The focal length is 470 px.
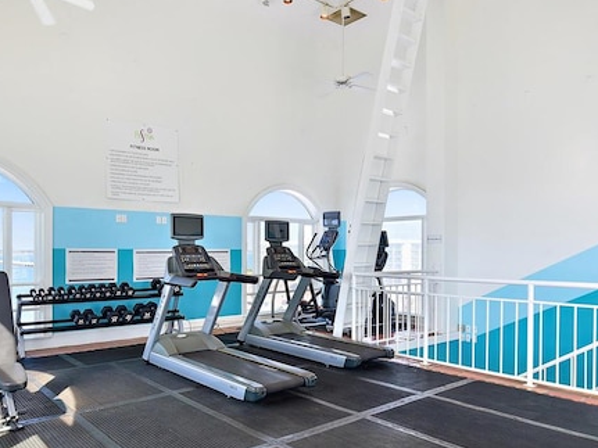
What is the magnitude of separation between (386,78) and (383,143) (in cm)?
93

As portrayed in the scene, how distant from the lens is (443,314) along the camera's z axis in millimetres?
7691

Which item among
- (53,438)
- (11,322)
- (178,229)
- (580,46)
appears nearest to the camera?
(53,438)

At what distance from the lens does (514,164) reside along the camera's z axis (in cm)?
757

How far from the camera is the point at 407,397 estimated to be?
14.8 ft

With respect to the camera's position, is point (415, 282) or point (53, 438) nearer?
point (53, 438)

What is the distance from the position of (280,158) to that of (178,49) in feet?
9.06

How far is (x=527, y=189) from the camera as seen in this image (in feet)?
24.4

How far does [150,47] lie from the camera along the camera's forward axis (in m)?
7.42

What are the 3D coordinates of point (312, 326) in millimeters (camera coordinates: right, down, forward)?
(222, 1770, 8118)

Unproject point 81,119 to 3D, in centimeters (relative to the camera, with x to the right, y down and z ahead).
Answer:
(-321, -154, 664)

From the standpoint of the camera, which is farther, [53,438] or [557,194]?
[557,194]

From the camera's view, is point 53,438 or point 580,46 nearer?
point 53,438

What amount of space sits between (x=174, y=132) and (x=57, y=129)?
1.86 metres

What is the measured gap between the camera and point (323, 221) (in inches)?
349

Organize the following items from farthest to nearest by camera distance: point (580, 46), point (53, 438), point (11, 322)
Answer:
point (580, 46), point (11, 322), point (53, 438)

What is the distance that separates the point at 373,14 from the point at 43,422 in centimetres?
865

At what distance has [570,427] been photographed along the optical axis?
3853mm

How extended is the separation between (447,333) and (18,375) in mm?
5538

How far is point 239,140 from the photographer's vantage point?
28.0 feet

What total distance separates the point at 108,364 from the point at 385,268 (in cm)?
562

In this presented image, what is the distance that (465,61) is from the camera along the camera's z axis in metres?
8.08

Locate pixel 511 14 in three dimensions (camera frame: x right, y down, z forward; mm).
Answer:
(3272, -3258, 7605)
